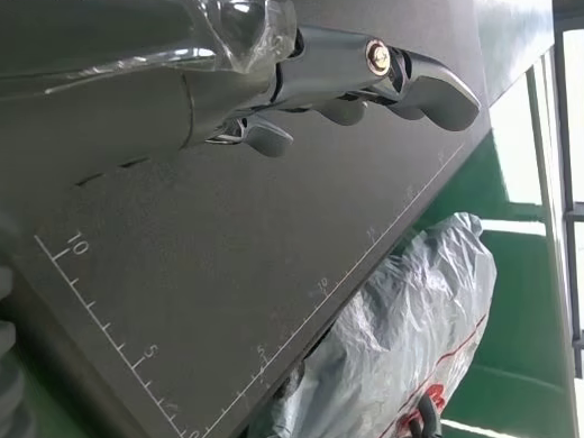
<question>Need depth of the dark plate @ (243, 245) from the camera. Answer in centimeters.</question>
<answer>22.6cm</answer>
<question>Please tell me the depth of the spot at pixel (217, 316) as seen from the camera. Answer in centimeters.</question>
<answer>21.7cm</answer>
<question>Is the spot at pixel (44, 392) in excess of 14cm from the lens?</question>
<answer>yes</answer>
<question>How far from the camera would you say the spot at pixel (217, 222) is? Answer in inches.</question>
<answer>8.4in</answer>
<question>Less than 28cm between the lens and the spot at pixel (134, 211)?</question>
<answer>yes</answer>
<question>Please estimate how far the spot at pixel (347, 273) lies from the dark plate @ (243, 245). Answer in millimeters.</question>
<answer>84mm</answer>
